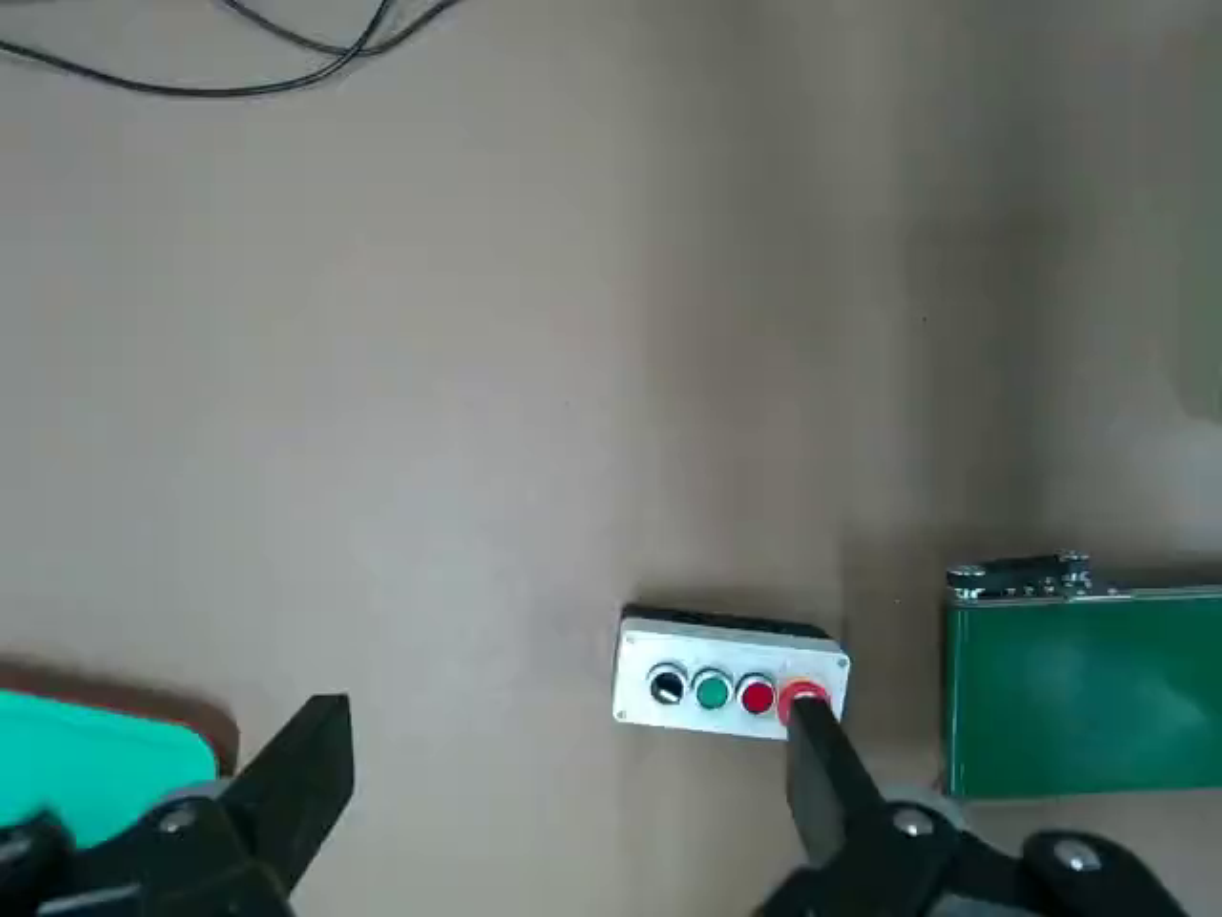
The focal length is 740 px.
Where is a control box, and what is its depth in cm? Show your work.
Location: (732, 671)
Edges: (616, 660), (847, 687)
Size in the image = √((847 − 616)² + (687 − 660)²) = 233 px
True size ≈ 17.3 cm
Depth = focal length × true size / size in the image = 740 × 17.3 / 233 = 54.9 cm
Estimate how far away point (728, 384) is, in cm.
59.0
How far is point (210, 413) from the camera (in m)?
0.584
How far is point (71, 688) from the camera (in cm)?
60.4
